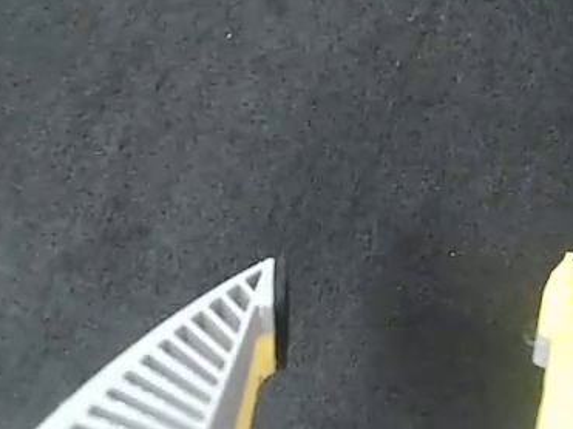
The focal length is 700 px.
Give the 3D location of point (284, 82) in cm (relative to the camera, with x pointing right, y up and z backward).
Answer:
(0.0, 3.2, -16.7)

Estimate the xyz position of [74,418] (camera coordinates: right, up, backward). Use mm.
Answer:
(-26, -25, -91)

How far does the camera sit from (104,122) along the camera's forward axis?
16.9 cm

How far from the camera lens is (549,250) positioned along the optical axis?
0.532 feet

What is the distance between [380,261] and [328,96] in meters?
0.041

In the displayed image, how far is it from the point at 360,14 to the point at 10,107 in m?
0.087

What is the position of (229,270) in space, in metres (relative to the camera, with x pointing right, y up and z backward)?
(-0.013, -0.013, -0.166)

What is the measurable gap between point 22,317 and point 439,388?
0.097 m

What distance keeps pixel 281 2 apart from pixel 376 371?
0.091m

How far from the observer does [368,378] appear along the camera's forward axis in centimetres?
16.3

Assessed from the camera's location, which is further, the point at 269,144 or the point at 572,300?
the point at 269,144

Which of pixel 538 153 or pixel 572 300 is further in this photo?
pixel 538 153

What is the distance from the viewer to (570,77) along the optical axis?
0.538 feet

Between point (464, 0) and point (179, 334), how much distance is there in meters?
0.108

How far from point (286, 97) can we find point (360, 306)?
52 mm

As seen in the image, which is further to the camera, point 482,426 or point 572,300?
point 482,426

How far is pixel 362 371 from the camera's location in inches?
6.42

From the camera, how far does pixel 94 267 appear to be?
6.59 inches

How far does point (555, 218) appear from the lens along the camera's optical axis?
6.39 inches

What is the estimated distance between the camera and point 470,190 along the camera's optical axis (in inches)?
6.45

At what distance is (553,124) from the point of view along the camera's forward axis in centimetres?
16.3
